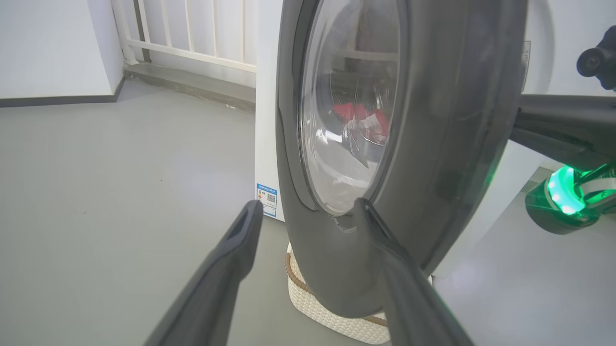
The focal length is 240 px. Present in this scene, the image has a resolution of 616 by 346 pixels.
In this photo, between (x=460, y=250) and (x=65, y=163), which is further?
(x=65, y=163)

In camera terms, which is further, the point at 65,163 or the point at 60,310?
the point at 65,163

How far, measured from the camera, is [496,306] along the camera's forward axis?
60.2 cm

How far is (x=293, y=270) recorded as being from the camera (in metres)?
0.470

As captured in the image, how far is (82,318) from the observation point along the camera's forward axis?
46.7cm

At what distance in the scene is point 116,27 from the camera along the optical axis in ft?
4.599

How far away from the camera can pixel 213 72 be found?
1484 millimetres

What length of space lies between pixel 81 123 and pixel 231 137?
76.3cm

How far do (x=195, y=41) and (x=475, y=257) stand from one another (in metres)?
1.687

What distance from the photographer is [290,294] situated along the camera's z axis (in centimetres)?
52.4

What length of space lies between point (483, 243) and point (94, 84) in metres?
2.031

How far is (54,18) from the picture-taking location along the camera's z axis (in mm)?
1079

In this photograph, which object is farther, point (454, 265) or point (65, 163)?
point (65, 163)

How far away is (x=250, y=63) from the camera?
1.310 m

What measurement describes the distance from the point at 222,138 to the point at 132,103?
2.407 ft

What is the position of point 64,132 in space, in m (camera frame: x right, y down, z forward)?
(-1.129, -0.172, 1.052)

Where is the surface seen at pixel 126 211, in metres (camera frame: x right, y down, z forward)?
(-0.557, 0.131, 0.719)
